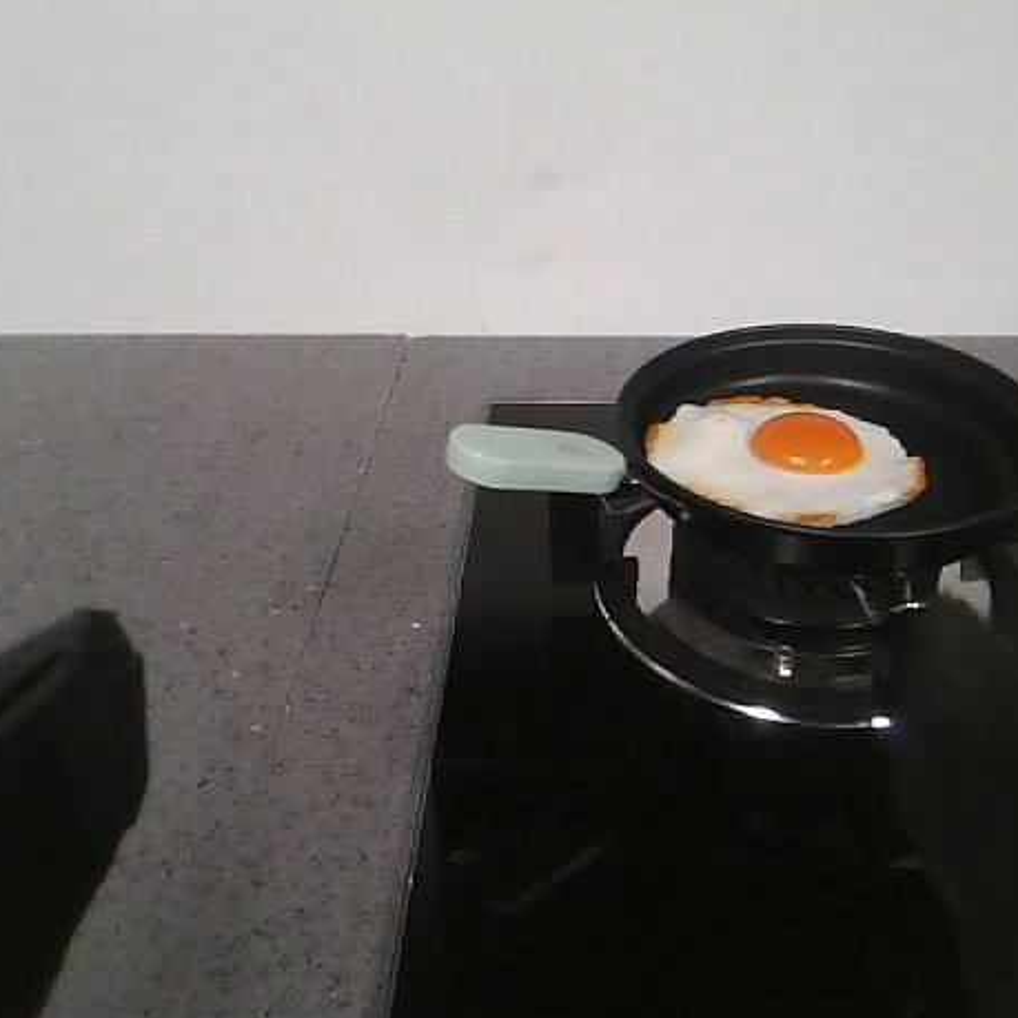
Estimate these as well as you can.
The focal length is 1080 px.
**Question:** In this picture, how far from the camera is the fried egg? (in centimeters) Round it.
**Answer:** ~43 centimeters.

